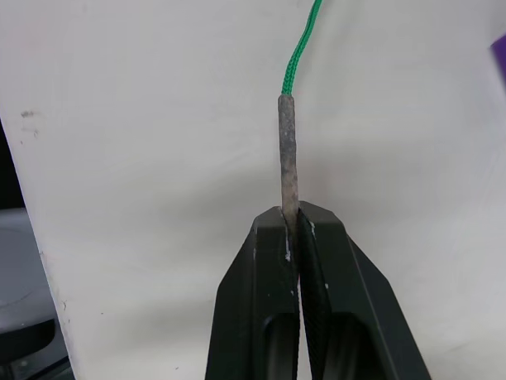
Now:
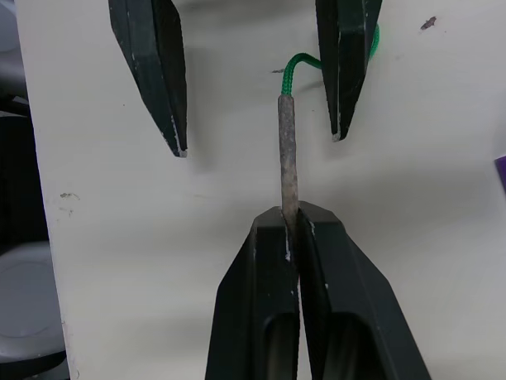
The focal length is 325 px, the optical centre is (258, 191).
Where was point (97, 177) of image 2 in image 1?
[62, 91]
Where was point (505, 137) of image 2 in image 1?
[501, 20]
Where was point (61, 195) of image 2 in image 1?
[23, 115]
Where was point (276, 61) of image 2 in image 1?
out of view
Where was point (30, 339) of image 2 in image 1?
[11, 308]
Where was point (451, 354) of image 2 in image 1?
[455, 243]
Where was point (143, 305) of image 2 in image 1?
[130, 225]
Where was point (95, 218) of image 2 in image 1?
[65, 136]
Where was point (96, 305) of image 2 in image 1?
[77, 230]
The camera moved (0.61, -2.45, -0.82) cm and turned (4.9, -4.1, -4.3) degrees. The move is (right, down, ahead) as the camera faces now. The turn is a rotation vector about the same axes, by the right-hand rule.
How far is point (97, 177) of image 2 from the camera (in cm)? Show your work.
Same point in image 1: (62, 91)
Lens distortion: small
Without the rotation = (62, 91) rotated by (-4.9, 4.1, 4.3) degrees = (103, 111)
Shift in y = 111 - 177 = -66 px
Pixels from centre = 111 - 191 = -80 px
Depth = (focal length * move down - pixels from centre * move ahead) / shift = (325 * (-2.45) - (-80) * (-0.82)) / (-66) = (-796.25 - 65.6) / (-66) = -861.85 / (-66) = 13.1 cm
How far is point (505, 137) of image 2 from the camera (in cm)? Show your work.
Same point in image 1: (501, 20)
Lens distortion: small
Without the rotation = (501, 20) rotated by (-4.9, 4.1, 4.3) degrees = (540, 65)
Shift in y = 65 - 137 = -72 px
Pixels from centre = 65 - 191 = -126 px
Depth = (focal length * move down - pixels from centre * move ahead) / shift = (325 * (-2.45) - (-126) * (-0.82)) / (-72) = (-796.25 - 103.32) / (-72) = -899.57 / (-72) = 12.5 cm
